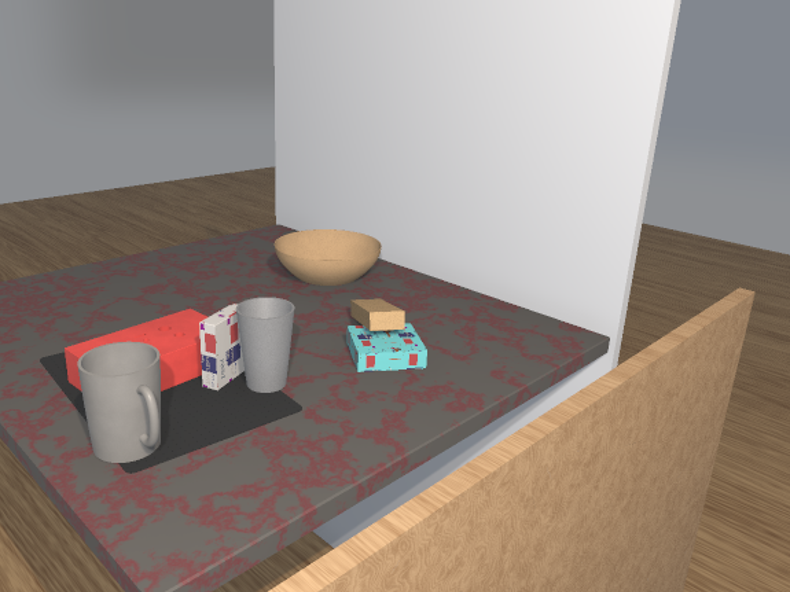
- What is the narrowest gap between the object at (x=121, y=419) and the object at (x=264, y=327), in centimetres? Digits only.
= 12.3
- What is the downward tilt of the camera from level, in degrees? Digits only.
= 21
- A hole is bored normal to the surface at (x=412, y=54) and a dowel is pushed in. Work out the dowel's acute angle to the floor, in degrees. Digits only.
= 0
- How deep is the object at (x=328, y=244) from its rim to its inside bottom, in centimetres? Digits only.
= 5.4
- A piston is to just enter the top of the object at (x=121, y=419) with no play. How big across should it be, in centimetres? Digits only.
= 7.7
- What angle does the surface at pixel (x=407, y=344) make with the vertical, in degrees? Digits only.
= 89
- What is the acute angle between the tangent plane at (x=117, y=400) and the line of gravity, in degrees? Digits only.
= 3
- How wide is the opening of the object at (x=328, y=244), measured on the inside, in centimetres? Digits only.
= 19.9
